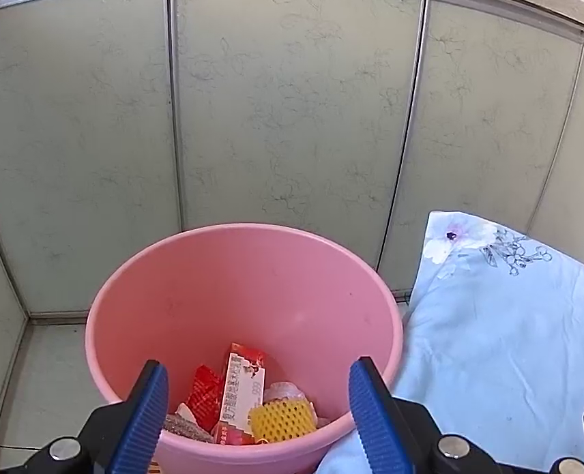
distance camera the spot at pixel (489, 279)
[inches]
13.8
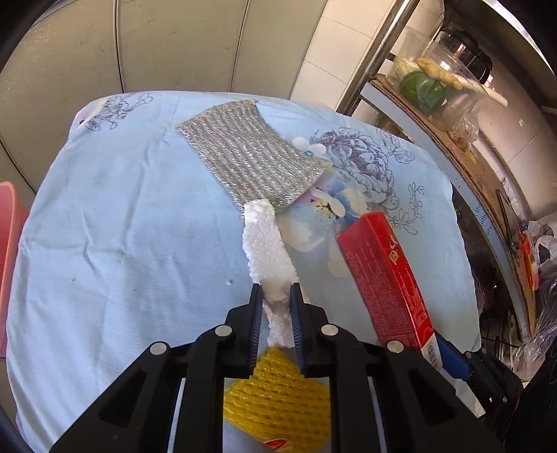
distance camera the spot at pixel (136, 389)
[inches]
1.8
